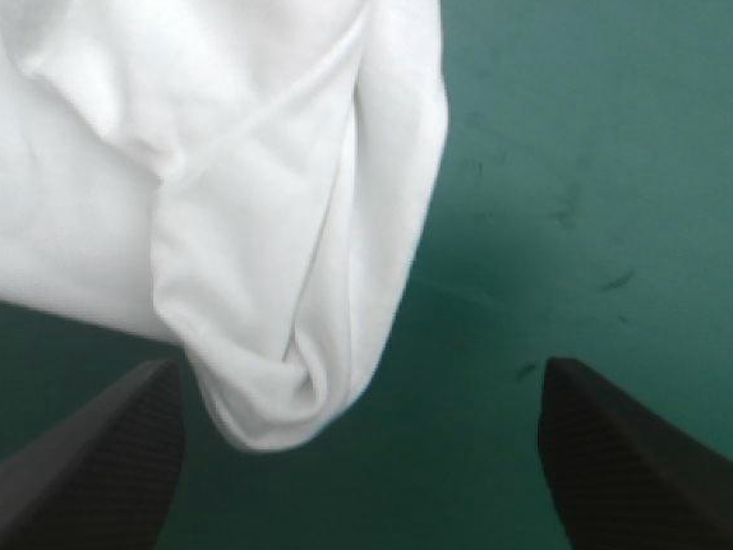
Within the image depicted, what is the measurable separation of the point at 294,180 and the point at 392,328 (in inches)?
1.99

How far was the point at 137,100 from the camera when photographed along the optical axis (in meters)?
0.133

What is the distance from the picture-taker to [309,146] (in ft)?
0.445

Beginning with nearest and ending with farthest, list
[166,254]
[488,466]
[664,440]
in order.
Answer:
[664,440] < [166,254] < [488,466]

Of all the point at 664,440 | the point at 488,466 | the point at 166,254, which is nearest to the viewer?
the point at 664,440

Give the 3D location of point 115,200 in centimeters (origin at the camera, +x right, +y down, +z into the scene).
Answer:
(-5.8, -1.7, 14.3)

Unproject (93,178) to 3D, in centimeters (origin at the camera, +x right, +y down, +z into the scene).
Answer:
(-6.2, -2.2, 14.2)

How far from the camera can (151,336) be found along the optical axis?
6.28 inches

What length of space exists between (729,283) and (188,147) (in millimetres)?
138

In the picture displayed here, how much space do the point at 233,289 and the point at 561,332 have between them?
8.5cm

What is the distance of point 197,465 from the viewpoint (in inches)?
6.72

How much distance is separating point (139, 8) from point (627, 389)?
0.150 m

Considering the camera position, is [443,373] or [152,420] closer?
[152,420]

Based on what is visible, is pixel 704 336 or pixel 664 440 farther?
pixel 704 336

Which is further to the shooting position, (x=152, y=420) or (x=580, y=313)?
(x=580, y=313)

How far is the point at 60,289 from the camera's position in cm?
14.9

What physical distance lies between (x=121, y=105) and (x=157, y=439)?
0.071m

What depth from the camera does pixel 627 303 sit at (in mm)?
166

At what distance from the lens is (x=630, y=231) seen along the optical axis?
162 millimetres

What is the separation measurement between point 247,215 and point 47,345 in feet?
0.227

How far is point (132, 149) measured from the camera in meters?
0.136

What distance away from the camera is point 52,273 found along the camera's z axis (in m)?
0.147

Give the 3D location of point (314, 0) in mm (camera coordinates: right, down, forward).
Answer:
(-11, -57, 128)
